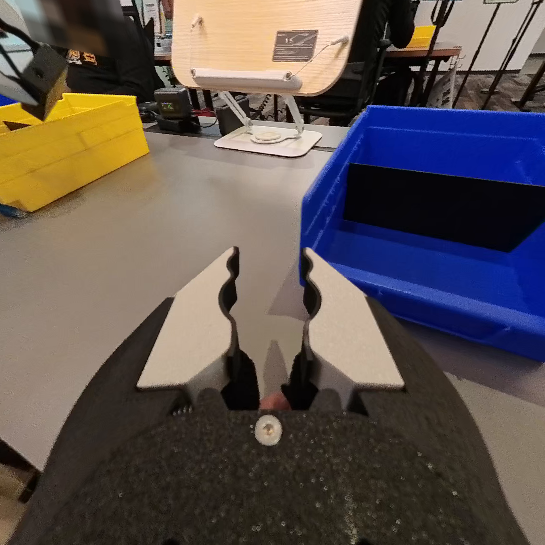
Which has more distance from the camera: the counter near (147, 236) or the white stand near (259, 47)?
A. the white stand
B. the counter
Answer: A. the white stand
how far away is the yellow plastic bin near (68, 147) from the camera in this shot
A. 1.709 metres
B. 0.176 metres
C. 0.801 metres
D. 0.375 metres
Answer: D. 0.375 metres
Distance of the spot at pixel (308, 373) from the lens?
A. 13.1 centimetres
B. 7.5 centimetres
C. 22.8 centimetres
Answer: B. 7.5 centimetres
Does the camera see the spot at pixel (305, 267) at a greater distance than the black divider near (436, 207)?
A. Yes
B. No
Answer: B. No
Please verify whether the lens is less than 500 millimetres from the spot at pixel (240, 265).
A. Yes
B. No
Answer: A. Yes
